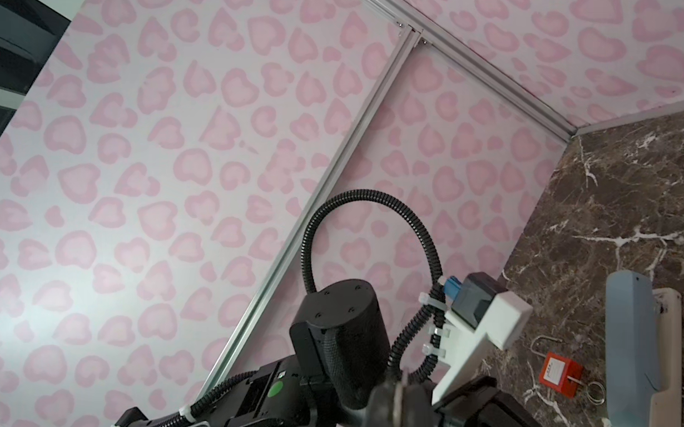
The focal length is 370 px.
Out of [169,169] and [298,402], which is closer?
[298,402]

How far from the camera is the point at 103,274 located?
0.785 m

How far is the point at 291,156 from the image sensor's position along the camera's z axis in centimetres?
77.6

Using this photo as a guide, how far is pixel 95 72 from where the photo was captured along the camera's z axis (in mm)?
765

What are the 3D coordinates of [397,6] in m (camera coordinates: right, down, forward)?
(0.116, -0.391, 0.724)

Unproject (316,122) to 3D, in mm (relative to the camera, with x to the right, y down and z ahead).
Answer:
(-46, -174, 771)

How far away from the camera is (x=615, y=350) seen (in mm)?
335

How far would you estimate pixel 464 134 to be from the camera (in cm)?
77.3

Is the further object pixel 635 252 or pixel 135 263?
pixel 135 263

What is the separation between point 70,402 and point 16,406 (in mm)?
88

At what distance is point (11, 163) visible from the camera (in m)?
0.772

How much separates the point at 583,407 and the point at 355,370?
1.016 feet

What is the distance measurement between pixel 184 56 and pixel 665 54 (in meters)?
0.810

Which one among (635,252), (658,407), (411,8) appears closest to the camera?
(658,407)

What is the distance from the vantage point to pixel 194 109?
771 mm

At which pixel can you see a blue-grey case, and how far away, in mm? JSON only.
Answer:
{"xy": [638, 368], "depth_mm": 311}

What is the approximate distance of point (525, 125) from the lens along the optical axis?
770mm

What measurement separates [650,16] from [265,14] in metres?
0.655
